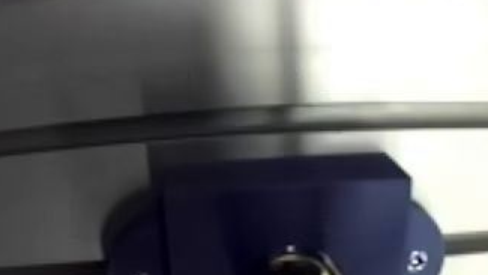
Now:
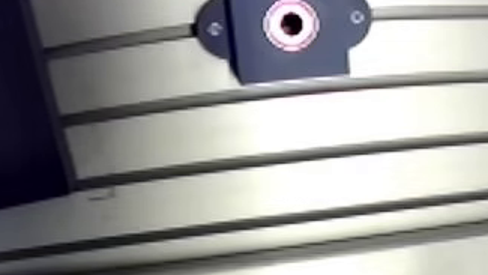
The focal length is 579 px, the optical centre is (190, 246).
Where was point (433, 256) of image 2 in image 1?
out of view
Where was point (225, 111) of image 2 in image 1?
out of view
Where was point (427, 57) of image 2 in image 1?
out of view
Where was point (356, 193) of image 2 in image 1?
out of view
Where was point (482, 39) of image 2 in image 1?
out of view
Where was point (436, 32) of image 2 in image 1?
out of view
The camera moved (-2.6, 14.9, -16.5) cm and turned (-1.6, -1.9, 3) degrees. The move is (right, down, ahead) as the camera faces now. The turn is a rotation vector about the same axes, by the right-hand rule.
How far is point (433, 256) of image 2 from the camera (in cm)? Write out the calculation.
Match in image 1: out of view, so can't triangulate
Depth ≈ 44.2 cm
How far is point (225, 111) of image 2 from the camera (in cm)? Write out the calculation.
Match in image 1: out of view, so can't triangulate
Depth ≈ 39.6 cm
